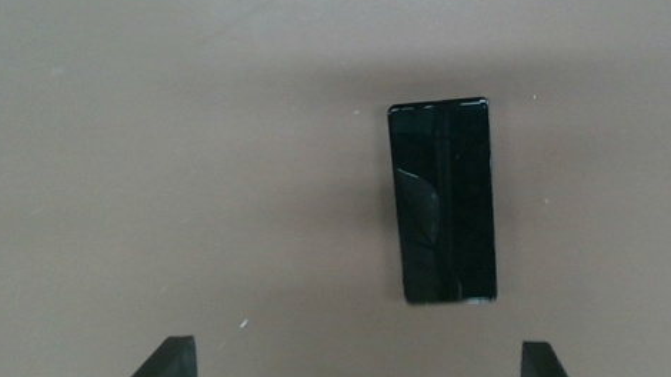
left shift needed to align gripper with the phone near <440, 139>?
no
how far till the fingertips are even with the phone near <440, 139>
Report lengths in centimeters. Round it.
23 cm
